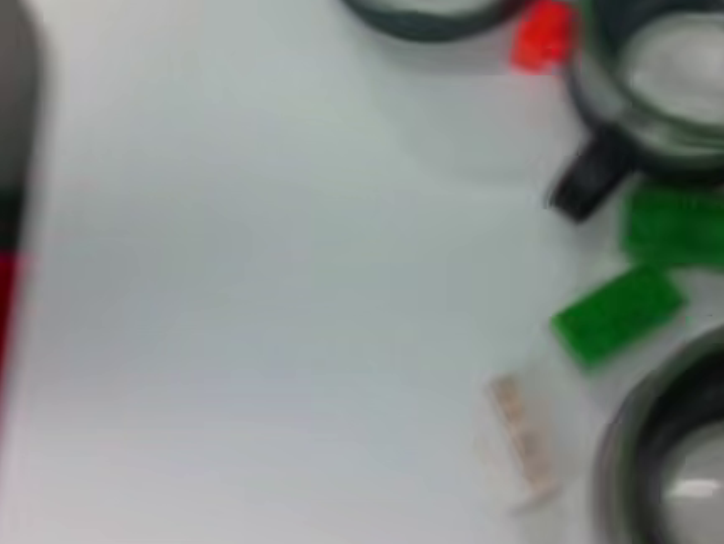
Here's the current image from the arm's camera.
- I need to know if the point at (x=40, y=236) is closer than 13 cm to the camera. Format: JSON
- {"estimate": false}
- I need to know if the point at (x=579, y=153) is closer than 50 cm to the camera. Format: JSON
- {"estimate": true}
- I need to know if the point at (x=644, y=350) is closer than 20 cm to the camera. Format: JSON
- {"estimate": false}
